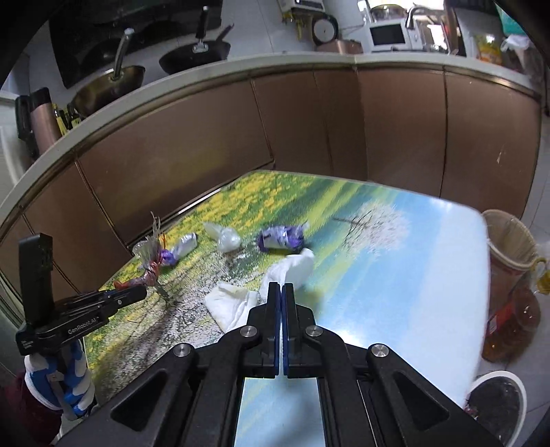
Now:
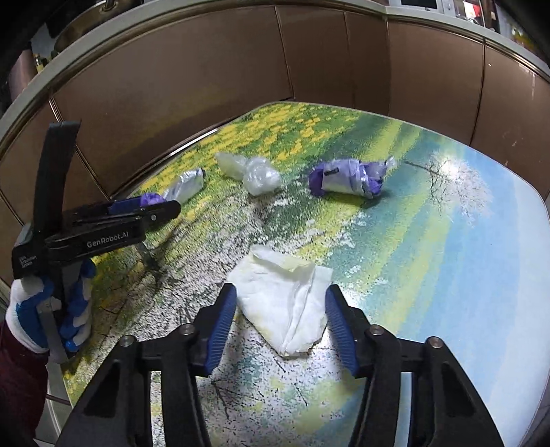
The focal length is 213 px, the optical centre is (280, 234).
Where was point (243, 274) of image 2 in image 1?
[213, 296]
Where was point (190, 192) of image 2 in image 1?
[188, 249]
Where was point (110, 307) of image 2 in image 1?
[134, 319]
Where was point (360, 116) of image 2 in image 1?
[313, 181]
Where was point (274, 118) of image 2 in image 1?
[250, 188]
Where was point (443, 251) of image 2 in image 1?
[339, 281]
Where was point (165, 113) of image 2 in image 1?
[169, 181]
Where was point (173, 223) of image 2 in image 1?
[177, 269]
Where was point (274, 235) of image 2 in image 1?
[234, 276]
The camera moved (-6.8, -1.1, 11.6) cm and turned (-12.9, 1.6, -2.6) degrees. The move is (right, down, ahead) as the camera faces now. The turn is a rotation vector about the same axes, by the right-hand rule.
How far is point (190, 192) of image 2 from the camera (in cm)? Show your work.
Same point in image 1: (188, 249)
Lens distortion: too large to triangulate
Depth by eye ≈ 22.9 cm
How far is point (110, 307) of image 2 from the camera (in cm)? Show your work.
Same point in image 1: (134, 319)
Lens distortion: too large to triangulate
Depth by eye ≈ 15.6 cm
